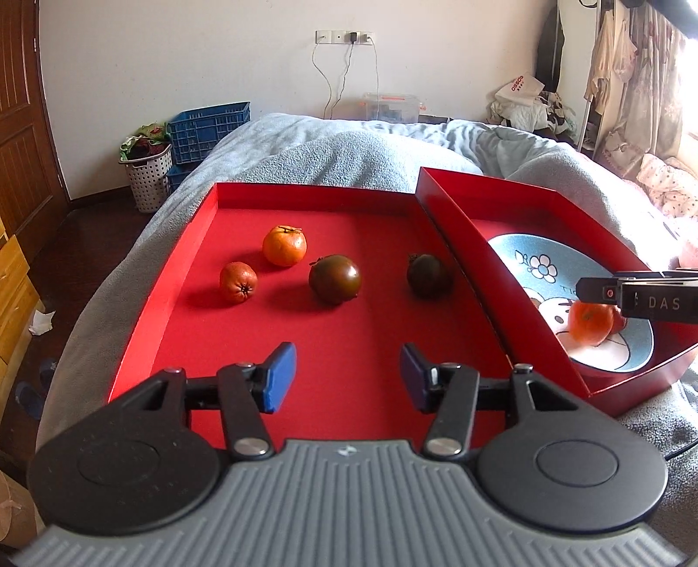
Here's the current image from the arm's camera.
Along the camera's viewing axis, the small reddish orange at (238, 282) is 233 millimetres out.
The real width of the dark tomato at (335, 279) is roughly 40 millimetres.
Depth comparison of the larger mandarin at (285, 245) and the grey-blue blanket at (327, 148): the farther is the grey-blue blanket.
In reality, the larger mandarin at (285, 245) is 39 millimetres wide.
